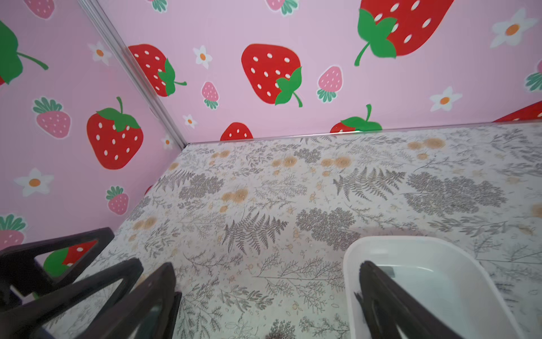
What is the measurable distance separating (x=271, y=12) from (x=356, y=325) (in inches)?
23.95

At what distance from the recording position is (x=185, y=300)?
1.219 feet

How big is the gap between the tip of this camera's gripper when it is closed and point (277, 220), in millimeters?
353

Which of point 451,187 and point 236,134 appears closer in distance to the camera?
point 451,187

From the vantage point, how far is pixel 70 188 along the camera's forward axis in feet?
1.73

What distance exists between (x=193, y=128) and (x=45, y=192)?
46.3cm

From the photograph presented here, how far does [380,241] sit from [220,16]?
2.010ft

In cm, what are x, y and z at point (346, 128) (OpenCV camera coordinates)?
(25.2, -10.8, 60.9)

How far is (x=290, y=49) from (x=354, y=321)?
0.55 meters

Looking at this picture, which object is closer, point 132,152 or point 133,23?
point 133,23

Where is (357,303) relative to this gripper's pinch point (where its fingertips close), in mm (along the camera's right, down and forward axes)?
(132, 139, 182)

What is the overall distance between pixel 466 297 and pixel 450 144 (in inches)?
13.27

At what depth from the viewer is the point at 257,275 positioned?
0.37 meters

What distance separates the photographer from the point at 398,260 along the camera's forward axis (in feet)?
0.99

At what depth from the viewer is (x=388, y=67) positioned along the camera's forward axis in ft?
1.56

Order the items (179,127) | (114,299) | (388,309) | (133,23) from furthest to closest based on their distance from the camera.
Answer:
(179,127)
(133,23)
(114,299)
(388,309)

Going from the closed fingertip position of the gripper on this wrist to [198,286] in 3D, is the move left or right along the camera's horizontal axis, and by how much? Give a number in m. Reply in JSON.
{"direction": "left", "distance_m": 0.138}

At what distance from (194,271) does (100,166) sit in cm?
46.1

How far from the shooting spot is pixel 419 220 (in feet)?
1.16

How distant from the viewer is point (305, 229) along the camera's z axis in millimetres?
406

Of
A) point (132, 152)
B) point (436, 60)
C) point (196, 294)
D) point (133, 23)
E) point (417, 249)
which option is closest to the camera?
point (417, 249)

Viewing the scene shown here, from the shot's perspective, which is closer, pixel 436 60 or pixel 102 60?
pixel 436 60

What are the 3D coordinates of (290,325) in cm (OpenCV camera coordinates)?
(3.6, 23.7, 29.8)

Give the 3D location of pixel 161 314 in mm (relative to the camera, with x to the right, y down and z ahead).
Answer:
(-47, 61, 83)

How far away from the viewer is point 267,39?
515 mm

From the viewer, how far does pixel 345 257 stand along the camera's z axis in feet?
0.93

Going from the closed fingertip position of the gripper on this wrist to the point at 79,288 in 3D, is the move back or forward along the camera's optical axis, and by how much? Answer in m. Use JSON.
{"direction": "forward", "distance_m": 0.039}
